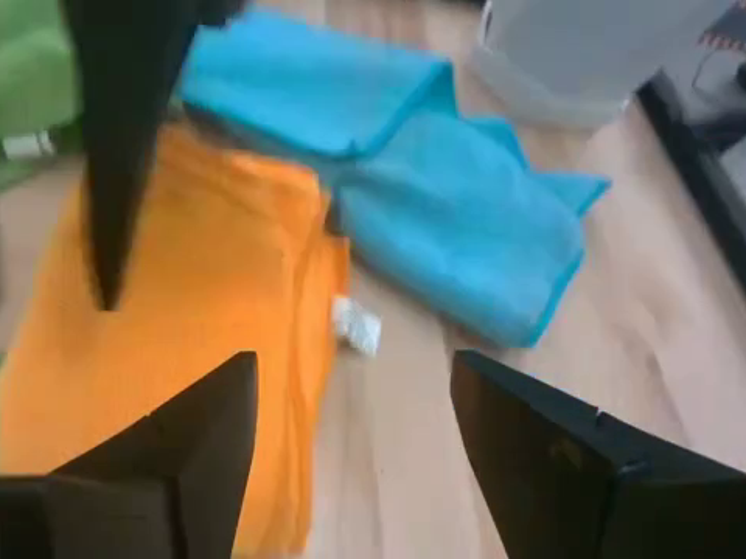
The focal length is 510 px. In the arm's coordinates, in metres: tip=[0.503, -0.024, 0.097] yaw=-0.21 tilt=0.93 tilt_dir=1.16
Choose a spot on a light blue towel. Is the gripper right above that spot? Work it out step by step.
Light blue towel: pixel (431, 156)
Going straight down, the gripper lands at: (279, 449)
Gap right in the picture: about 0.079 m
Gap up in the picture: about 0.161 m
Picture right, in the arm's axes = (cos(yaw), sin(yaw)) = (cos(-0.21), sin(-0.21)) = (0.978, -0.208)
Picture up, in the arm's axes = (-sin(yaw), cos(yaw)) = (0.208, 0.978)
Move = gap right * picture right + gap up * picture up = 0.079 * (0.978, -0.208) + 0.161 * (0.208, 0.978) = (0.111, 0.141) m
Target = tip + move = (0.503, -0.024) + (0.111, 0.141) = (0.614, 0.117) m
Length of the move = sqrt(0.111^2 + 0.141^2) = 0.179 m
Lined up (within 0.02 m)? 0.179 >= 0.02, so no
